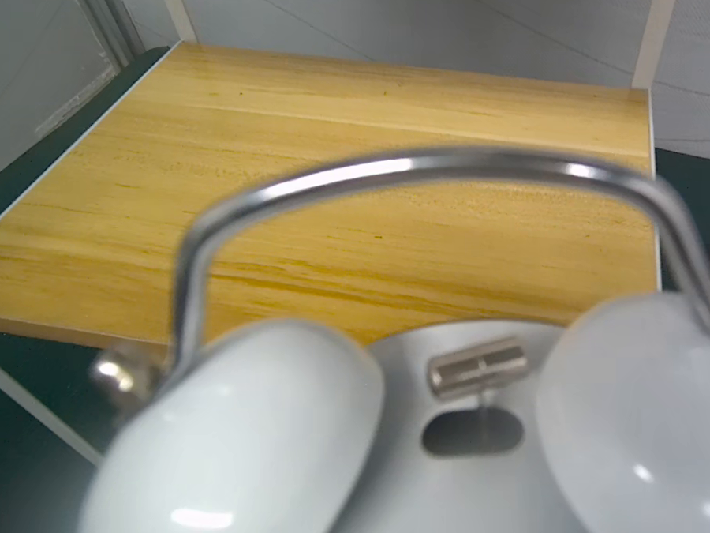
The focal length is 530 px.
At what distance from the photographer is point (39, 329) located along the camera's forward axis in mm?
237

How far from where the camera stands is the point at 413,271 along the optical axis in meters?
0.22

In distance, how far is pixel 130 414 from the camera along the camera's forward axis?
3.08 inches

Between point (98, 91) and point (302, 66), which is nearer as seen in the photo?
point (302, 66)

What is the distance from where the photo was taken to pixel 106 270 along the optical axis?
0.25 metres

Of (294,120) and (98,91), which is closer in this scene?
(294,120)

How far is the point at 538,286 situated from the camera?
20.9 cm

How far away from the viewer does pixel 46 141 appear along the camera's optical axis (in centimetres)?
62.8

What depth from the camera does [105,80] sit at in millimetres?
729

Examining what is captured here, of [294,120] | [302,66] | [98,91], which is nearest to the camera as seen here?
[294,120]

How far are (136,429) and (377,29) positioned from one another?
21.98 inches

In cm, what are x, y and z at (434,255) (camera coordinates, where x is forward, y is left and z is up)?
(22.8, -3.6, 0.4)

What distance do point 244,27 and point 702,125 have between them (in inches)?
19.88

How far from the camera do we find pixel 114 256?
0.25 meters

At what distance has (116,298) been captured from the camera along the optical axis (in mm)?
235

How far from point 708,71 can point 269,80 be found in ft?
1.28

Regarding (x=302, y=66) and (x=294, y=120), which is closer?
(x=294, y=120)

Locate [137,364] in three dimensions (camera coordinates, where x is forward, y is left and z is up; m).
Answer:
(0.082, 0.029, -0.013)

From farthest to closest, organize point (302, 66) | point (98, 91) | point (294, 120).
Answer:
point (98, 91) > point (302, 66) > point (294, 120)

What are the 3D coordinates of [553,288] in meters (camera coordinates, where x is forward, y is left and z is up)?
(0.207, -0.083, -0.008)

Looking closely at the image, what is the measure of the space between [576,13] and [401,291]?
0.38 meters

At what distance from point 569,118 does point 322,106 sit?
138 millimetres

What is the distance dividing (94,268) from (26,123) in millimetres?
495
